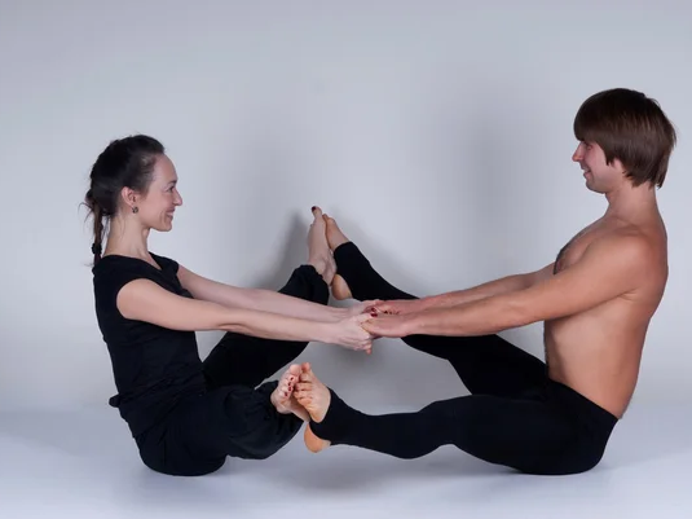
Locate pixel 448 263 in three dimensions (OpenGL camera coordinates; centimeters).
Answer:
(45, -2, -487)

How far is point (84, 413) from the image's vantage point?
15.4ft

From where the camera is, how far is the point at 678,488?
11.2 ft

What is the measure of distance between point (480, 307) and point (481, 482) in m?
0.55

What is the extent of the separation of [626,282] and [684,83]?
1773 millimetres

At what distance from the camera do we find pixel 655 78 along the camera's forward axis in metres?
4.79

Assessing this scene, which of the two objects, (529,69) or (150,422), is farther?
(529,69)

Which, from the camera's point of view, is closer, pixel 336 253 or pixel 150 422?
pixel 150 422

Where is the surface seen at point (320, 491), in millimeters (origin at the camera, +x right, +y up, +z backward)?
(-80, -718, -3455)

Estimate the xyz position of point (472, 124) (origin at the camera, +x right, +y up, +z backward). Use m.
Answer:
(0.54, 0.58, -4.78)

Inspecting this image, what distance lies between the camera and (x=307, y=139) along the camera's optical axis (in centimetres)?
482

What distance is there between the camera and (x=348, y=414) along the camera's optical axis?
3.18 metres

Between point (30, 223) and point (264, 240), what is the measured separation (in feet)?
3.36

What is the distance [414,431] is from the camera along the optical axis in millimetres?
3254

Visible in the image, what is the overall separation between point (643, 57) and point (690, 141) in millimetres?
415

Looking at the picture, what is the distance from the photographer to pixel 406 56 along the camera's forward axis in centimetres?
480

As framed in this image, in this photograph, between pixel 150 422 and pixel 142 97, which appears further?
pixel 142 97

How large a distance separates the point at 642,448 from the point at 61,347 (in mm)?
2524

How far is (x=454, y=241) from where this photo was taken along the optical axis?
4855mm

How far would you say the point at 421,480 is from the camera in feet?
11.6

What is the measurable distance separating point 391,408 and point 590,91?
1.61 metres
